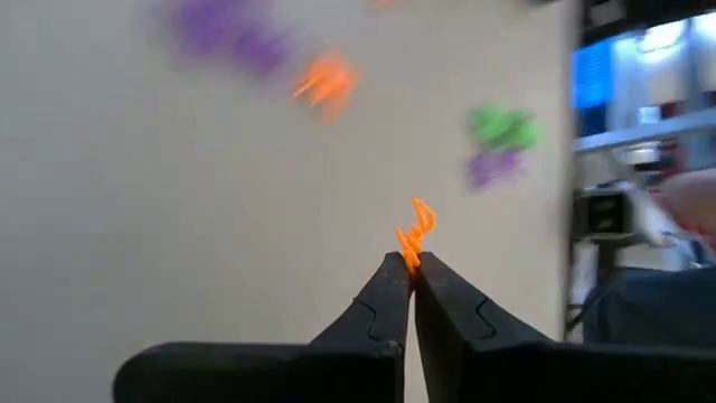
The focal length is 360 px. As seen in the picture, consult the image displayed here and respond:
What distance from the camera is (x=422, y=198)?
0.216 m

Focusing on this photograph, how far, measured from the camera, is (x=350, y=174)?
0.601ft

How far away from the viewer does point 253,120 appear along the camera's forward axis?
152 mm

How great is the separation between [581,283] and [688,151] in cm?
206.4

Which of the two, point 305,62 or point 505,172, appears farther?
point 505,172

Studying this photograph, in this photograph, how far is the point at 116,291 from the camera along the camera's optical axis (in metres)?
0.117

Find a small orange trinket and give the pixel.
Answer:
(415, 231)

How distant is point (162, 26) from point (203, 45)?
0.048 feet

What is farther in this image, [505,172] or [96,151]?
[505,172]

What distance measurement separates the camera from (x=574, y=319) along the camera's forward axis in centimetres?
33.4

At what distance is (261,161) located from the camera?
15.3 cm

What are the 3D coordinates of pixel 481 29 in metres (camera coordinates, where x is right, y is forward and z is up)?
(0.093, 0.279, 0.136)

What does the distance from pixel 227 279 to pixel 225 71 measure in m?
0.083

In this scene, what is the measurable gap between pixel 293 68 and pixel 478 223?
0.161 meters

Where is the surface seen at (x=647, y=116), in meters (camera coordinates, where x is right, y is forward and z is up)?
(1.616, 2.025, 0.499)

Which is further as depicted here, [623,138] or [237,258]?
[623,138]

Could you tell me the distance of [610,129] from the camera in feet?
6.766

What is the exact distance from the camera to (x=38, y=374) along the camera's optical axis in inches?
4.06
